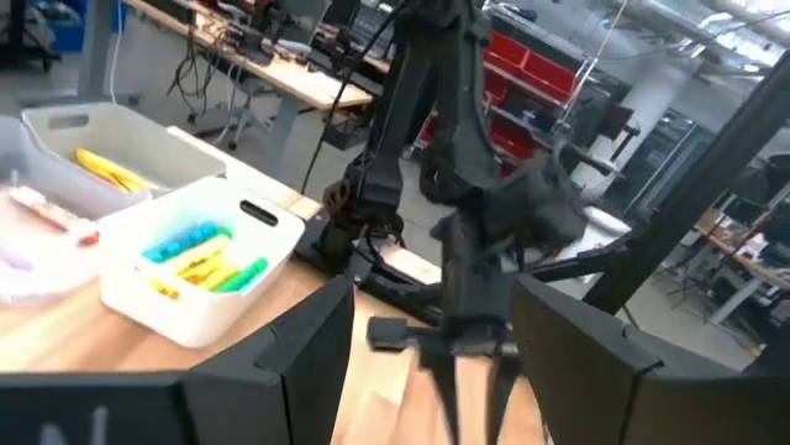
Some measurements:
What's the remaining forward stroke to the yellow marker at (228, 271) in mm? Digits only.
327

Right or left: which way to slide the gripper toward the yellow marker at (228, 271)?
left

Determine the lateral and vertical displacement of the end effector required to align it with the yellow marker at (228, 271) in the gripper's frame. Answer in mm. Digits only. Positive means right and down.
-211, 155

